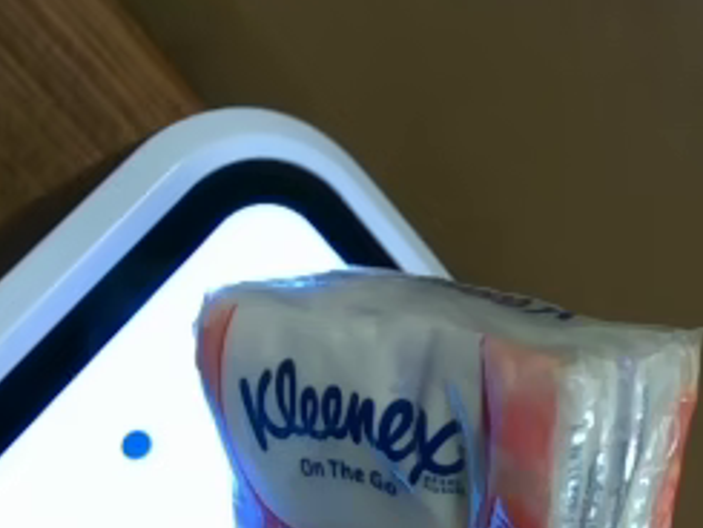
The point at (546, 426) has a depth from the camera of 83mm.
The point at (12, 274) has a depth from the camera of 127mm.
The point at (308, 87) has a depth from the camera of 235mm.
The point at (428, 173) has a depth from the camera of 235mm.
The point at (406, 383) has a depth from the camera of 92mm.
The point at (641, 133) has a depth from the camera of 197mm.
